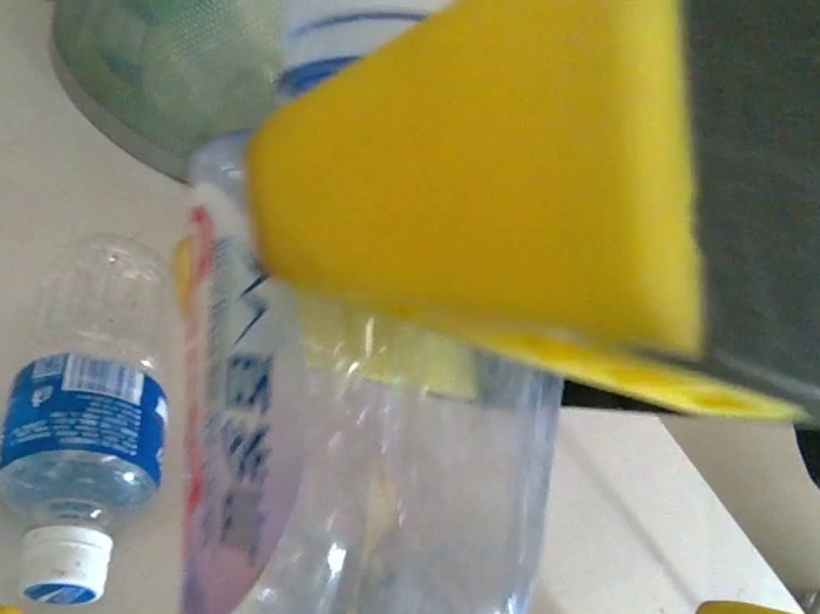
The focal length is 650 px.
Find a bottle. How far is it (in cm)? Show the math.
Pixel: (83, 437)
Opposite edges: (8, 405), (162, 437)
Apparent size = sqrt((162 - 8)^2 + (437 - 405)^2) = 157 px
Physical size: about 5.9 cm
Depth = focal length * physical size / apparent size = 650 * 5.9 / 157 = 24.4 cm
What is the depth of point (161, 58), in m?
0.37
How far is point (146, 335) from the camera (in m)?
0.28
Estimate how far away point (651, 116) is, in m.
0.05
